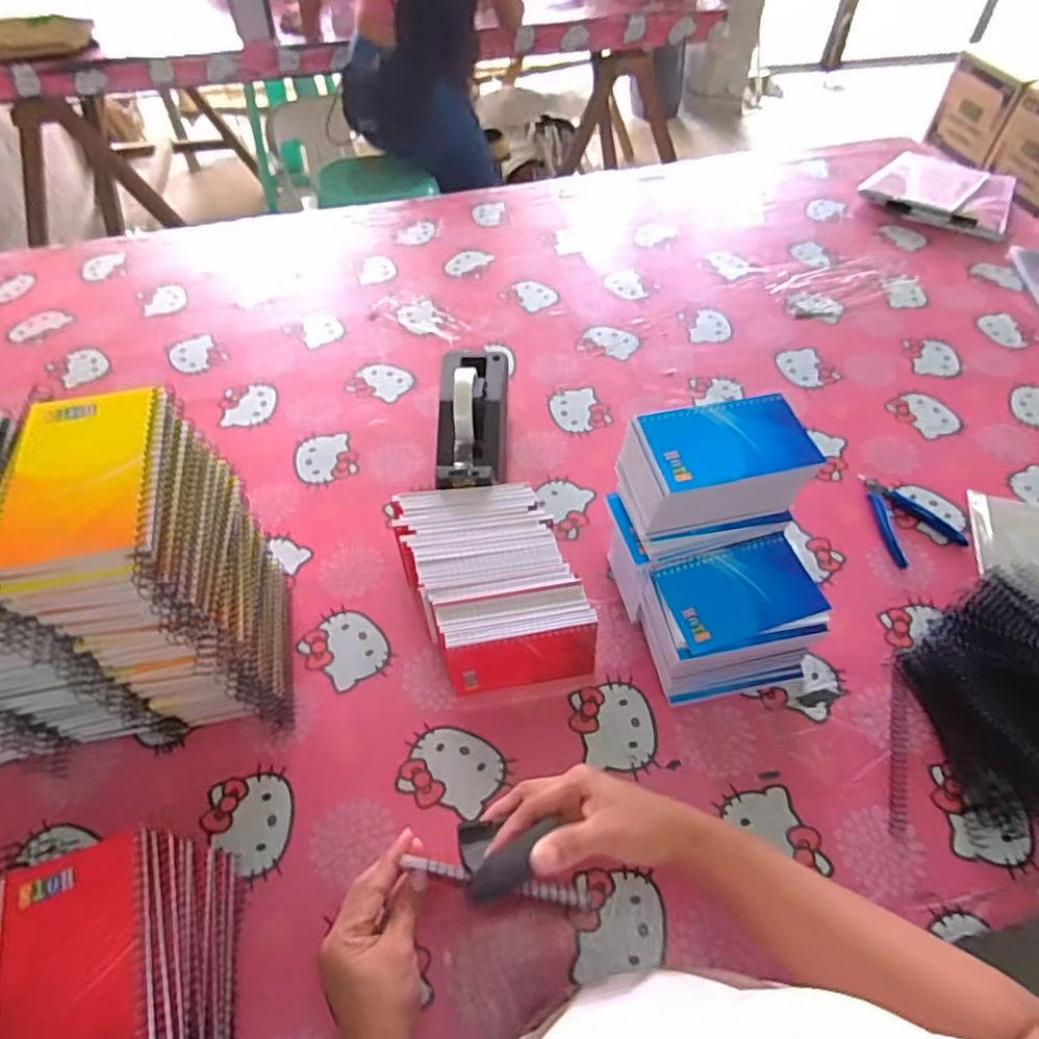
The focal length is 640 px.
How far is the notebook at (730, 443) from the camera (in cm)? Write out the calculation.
Opposite edges: (651, 453), (808, 432)
Real span across the line of sight: about 12.7 cm
Apparent span = sqrt((808 - 651)^2 + (453 - 432)^2) = 158 px
Depth = focal length * real span / apparent span = 640 * 12.7 / 158 = 51.4 cm
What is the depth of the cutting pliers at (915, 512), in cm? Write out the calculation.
Opposite edges: (871, 479), (903, 569)
Real span across the line of sight: about 10.5 cm
Apparent span = sqrt((903 - 871)^2 + (569 - 479)^2) = 96 px
Depth = focal length * real span / apparent span = 640 * 10.5 / 96 = 70.0 cm
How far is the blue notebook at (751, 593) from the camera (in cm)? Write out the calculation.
Opposite edges: (675, 641), (824, 597)
Real span across the line of sight: about 13.4 cm
Apparent span = sqrt((824 - 675)^2 + (641 - 597)^2) = 155 px
Depth = focal length * real span / apparent span = 640 * 13.4 / 155 = 55.3 cm
